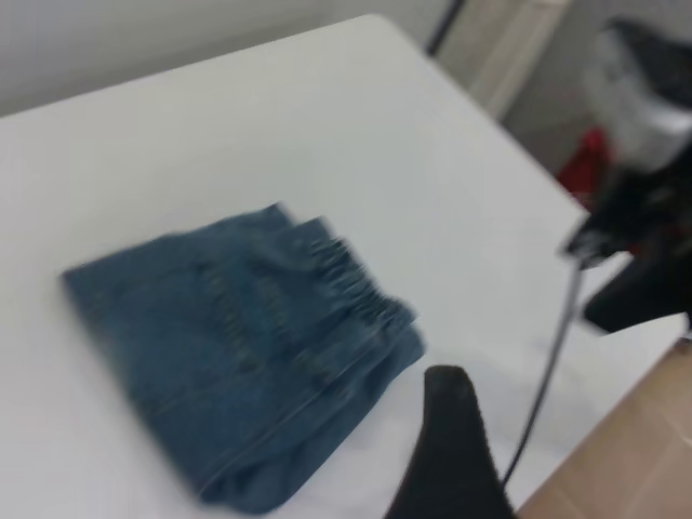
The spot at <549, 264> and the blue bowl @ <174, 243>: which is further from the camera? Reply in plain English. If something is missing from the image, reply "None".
None
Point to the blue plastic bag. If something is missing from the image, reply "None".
None
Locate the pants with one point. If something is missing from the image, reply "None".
<238, 346>
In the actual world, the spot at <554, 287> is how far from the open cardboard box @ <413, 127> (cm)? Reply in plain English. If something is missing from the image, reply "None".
None
